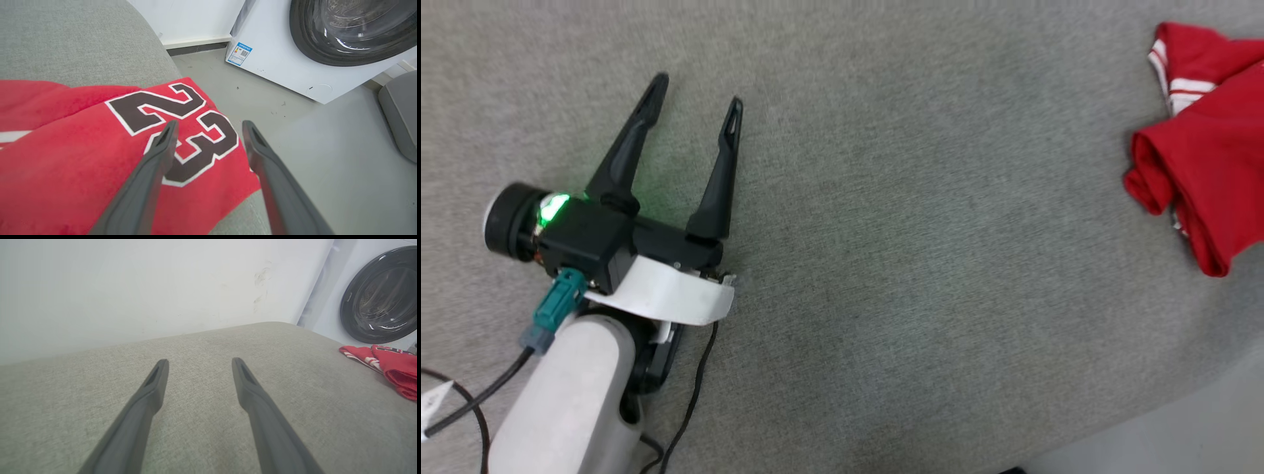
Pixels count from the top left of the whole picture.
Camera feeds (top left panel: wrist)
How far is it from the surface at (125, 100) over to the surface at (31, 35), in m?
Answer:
approximately 0.153 meters
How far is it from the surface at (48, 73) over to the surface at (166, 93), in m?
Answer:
approximately 0.119 meters
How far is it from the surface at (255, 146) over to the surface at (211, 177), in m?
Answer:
approximately 0.054 meters
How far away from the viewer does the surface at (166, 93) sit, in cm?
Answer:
approximately 15.5 centimeters
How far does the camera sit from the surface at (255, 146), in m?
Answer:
approximately 0.082 meters
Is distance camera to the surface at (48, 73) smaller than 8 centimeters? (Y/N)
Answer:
N
